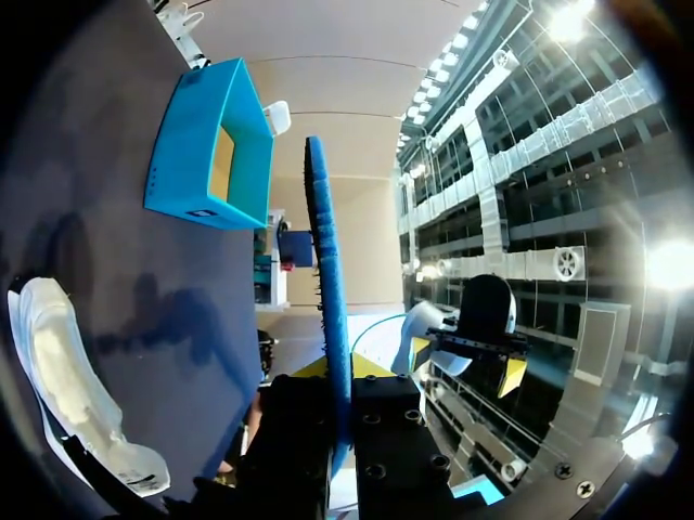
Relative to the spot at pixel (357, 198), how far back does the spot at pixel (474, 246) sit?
Approx. 2.31 m
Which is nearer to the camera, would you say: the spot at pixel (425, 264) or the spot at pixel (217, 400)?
The spot at pixel (217, 400)
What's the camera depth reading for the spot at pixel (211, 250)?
Approx. 0.55 m
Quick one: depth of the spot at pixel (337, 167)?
Approx. 2.53 m
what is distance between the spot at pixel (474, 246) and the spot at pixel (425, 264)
Approx. 2.00 m
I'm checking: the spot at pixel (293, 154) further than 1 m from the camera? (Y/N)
Y
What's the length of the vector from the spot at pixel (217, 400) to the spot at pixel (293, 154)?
Approx. 2.51 m
